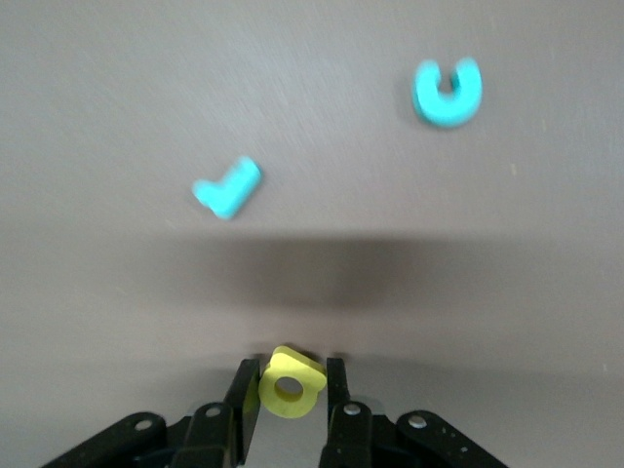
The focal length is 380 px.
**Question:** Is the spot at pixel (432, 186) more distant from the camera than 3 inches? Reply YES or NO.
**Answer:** YES

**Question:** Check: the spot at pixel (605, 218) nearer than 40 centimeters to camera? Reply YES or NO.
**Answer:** YES

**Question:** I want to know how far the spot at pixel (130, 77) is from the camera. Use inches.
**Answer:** 5.8 inches

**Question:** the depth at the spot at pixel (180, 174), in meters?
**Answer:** 0.153 meters

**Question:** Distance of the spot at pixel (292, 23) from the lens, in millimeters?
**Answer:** 145 millimeters

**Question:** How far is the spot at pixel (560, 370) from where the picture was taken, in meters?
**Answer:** 0.165 meters

